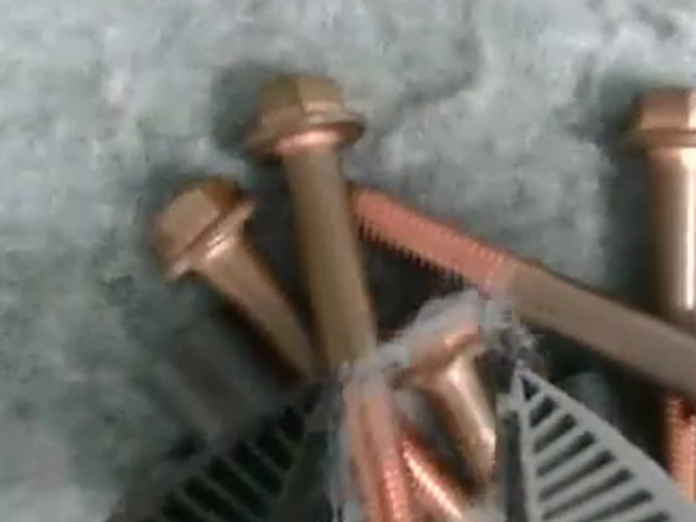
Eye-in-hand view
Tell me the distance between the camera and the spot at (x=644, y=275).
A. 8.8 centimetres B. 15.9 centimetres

B. 15.9 centimetres

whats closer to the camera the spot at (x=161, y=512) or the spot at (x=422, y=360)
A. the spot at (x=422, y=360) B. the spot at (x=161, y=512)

B. the spot at (x=161, y=512)

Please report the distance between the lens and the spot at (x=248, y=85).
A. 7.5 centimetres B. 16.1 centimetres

B. 16.1 centimetres

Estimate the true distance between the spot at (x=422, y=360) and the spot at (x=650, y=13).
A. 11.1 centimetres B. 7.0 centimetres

B. 7.0 centimetres

